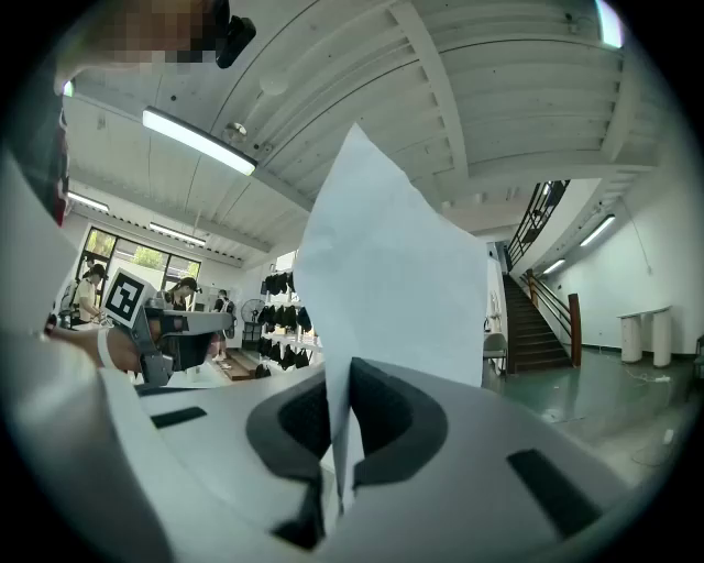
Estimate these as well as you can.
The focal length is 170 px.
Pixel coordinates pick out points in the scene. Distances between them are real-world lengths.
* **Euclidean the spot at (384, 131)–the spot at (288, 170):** 1.12 m.
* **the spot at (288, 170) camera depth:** 1.65 m.
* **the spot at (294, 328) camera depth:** 1.59 m.
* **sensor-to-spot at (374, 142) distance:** 1.31 m.
